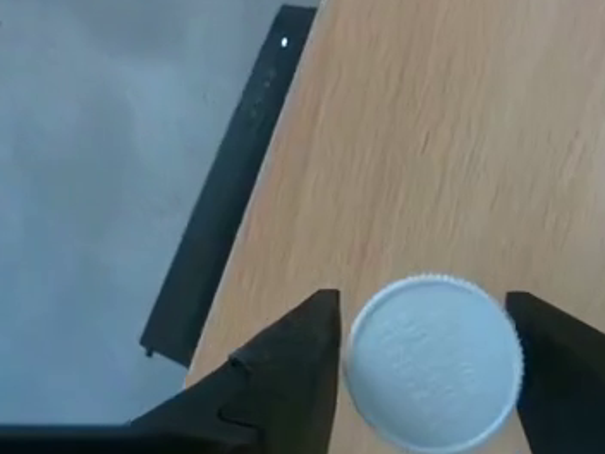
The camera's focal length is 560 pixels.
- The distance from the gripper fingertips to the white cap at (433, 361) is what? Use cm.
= 3.8
